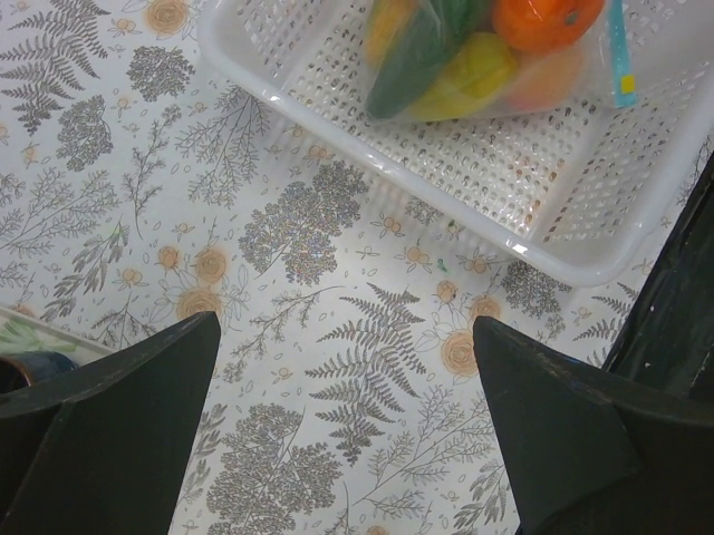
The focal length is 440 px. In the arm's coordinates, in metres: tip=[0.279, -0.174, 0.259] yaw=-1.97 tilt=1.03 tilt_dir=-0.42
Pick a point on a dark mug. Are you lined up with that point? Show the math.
Dark mug: pixel (23, 370)
Where the gripper would land if it went straight down: (339, 333)
Gap right in the image ~ -0.218 m
Gap up in the image ~ -0.028 m
Image right, in the arm's axes = (cos(yaw), sin(yaw)) = (cos(-1.97), sin(-1.97)) = (-0.389, -0.921)
Image up, in the arm's axes = (-sin(yaw), cos(yaw)) = (0.921, -0.389)
Move = gap right * image right + gap up * image up = -0.218 * (-0.389, -0.921) + (-0.028) * (0.921, -0.389) = (0.059, 0.212) m
Target = tip + move = (0.279, -0.174) + (0.059, 0.212) = (0.338, 0.038) m
Distance to move = sqrt(0.059**2 + 0.212**2) = 0.220 m
Lined up (within 0.02 m)? 0.220 >= 0.02, so no
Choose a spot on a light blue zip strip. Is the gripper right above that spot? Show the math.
Light blue zip strip: pixel (623, 78)
Where the gripper would land if it went straight down: (339, 333)
Gap right in the image ~ 0.246 m
Gap up in the image ~ 0.219 m
Image right, in the arm's axes = (cos(yaw), sin(yaw)) = (cos(-1.97), sin(-1.97)) = (-0.389, -0.921)
Image up, in the arm's axes = (-sin(yaw), cos(yaw)) = (0.921, -0.389)
Move = gap right * image right + gap up * image up = 0.246 * (-0.389, -0.921) + 0.219 * (0.921, -0.389) = (0.106, -0.312) m
Target = tip + move = (0.279, -0.174) + (0.106, -0.312) = (0.385, -0.486) m
Distance to move = sqrt(0.106**2 + (-0.312)**2) = 0.330 m
Lined up (within 0.02 m)? 0.330 >= 0.02, so no
